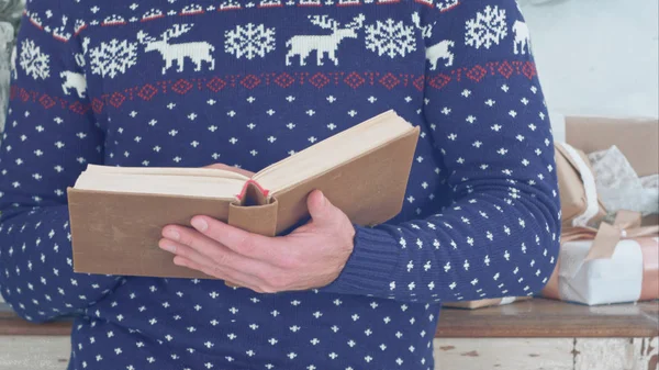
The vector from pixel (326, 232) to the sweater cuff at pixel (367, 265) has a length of 7.1 cm.
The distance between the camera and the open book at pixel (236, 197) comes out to 105.7 cm.
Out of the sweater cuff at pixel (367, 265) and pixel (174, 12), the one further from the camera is pixel (174, 12).
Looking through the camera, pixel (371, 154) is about 110.5 cm away.
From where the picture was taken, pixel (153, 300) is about 133.8 cm away.
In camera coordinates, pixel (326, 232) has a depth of 113.6 cm.
